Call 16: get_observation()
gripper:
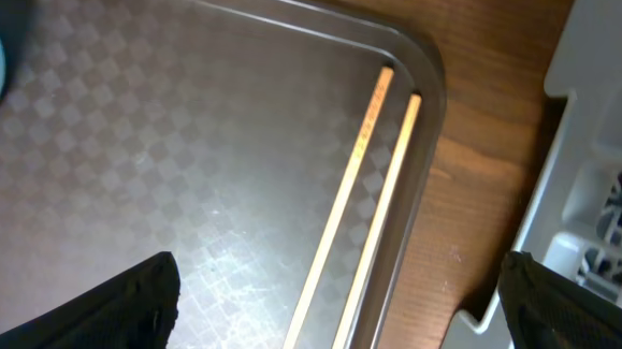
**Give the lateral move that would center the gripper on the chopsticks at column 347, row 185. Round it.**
right 1 centimetre

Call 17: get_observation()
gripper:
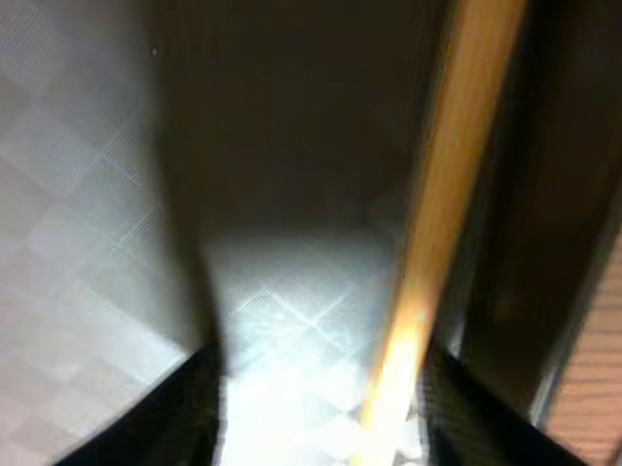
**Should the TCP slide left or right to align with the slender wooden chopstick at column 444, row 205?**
right

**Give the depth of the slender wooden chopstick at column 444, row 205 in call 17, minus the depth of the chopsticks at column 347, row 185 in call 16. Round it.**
-15 centimetres

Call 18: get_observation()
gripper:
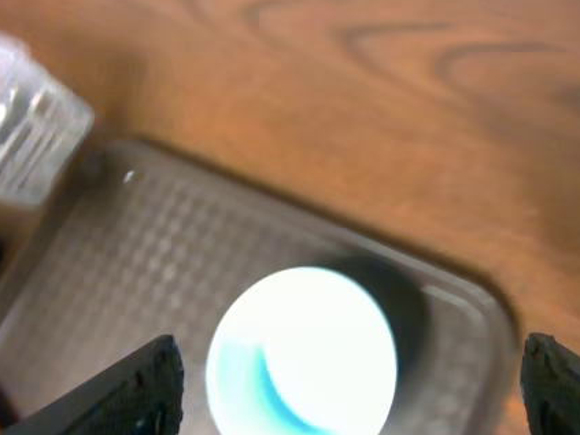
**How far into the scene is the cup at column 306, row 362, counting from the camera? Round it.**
32 centimetres

